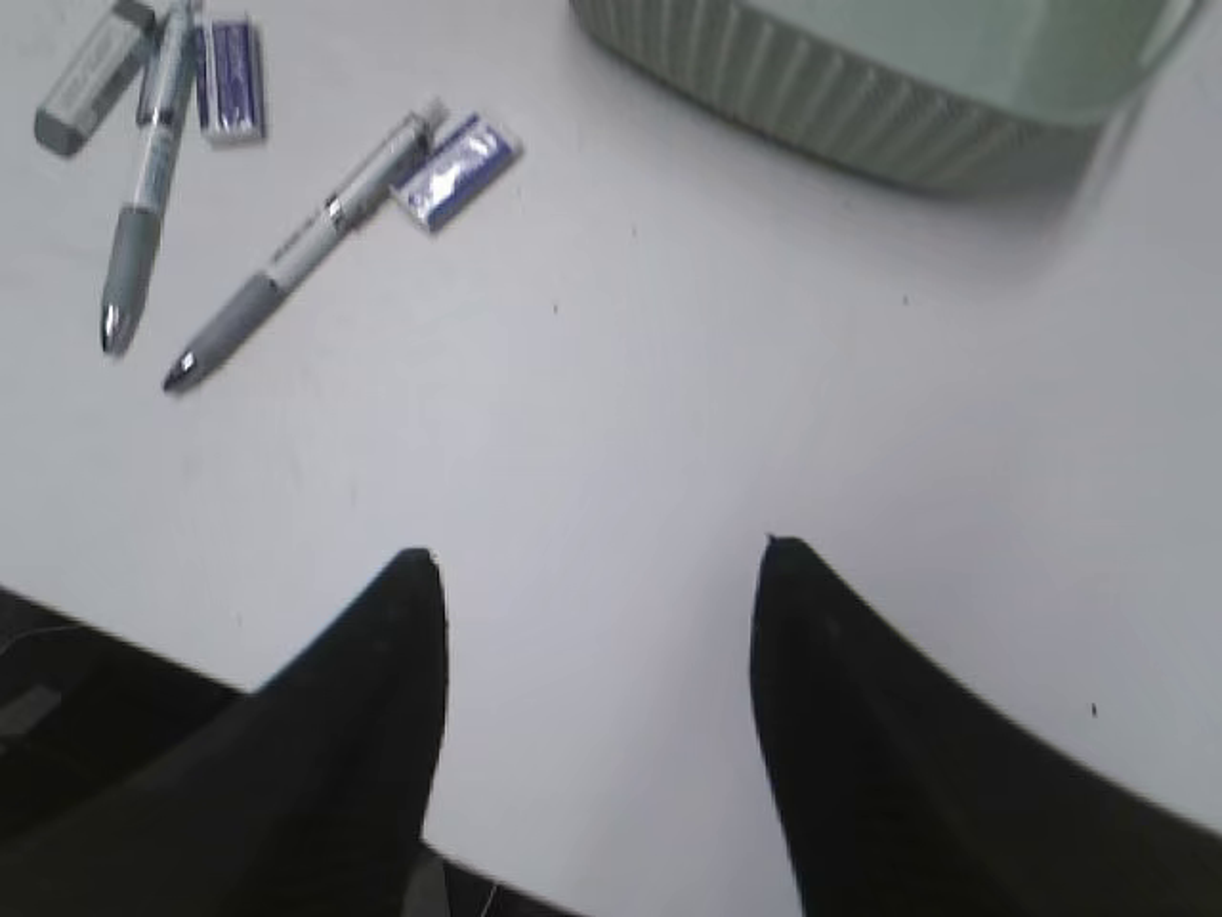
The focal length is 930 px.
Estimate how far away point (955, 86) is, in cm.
26.3
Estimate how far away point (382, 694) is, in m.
0.089
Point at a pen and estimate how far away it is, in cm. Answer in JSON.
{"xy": [409, 142], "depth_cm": 34.0}
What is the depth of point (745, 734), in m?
0.322
